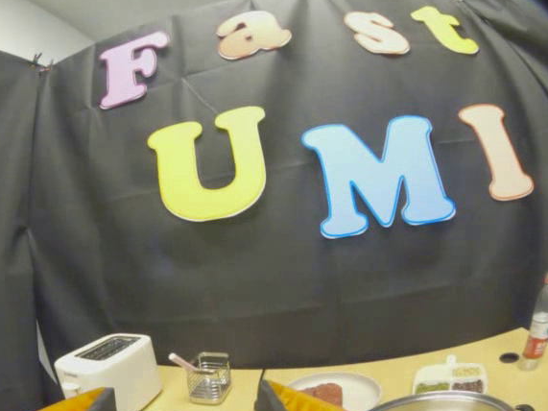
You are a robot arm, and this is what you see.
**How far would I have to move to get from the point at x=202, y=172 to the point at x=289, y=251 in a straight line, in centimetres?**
34.3 cm

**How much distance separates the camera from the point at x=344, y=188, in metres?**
0.801 m from the camera.

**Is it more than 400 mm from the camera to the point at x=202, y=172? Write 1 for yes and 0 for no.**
1

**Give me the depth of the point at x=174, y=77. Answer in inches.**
I'd say 36.5 in.

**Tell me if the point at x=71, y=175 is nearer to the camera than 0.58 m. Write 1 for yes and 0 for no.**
0

